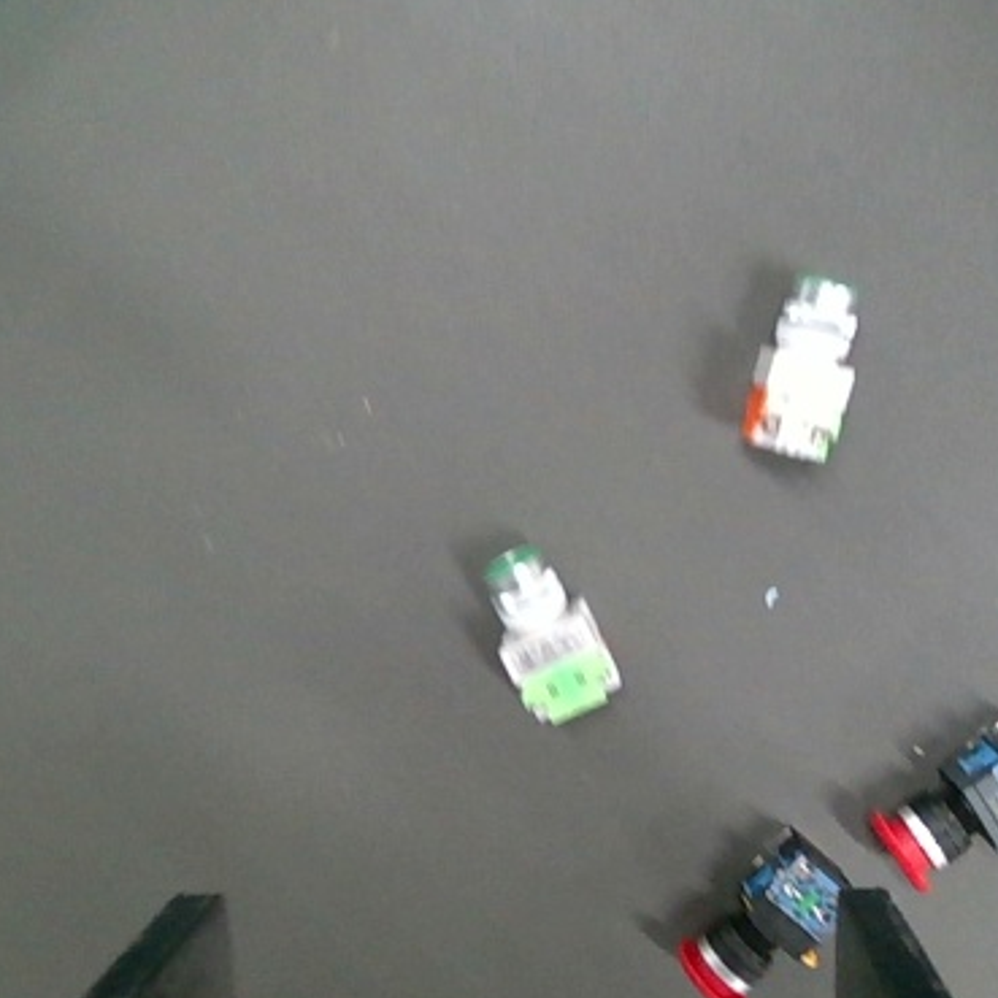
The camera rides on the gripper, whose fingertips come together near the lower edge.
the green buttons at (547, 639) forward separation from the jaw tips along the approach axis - 0.241 m.
